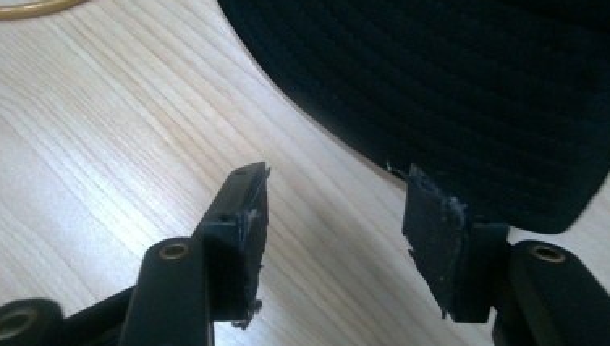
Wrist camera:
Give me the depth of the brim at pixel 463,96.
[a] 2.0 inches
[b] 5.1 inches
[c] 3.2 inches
b
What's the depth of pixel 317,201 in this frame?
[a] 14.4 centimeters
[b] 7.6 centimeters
a
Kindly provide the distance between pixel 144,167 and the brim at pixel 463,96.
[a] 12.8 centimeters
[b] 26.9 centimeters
a
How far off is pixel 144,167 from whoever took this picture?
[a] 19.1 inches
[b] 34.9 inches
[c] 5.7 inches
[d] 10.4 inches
c
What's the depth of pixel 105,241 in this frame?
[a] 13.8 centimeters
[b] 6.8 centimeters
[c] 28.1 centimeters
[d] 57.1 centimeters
a
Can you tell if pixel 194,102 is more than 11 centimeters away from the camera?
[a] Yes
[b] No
a
